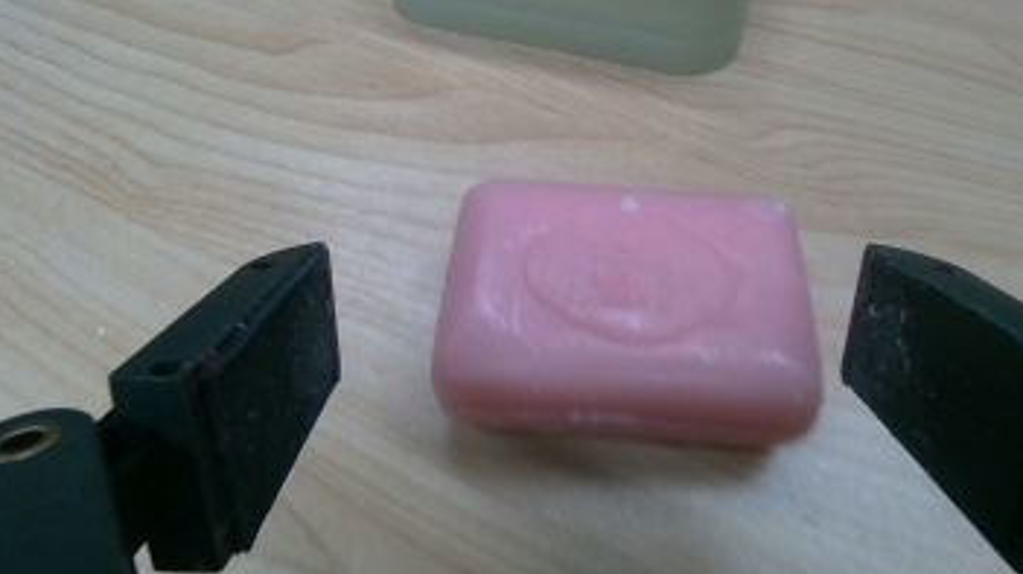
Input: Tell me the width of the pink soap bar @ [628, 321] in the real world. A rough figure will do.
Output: 7 centimetres
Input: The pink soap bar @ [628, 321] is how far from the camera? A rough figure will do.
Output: 12 centimetres
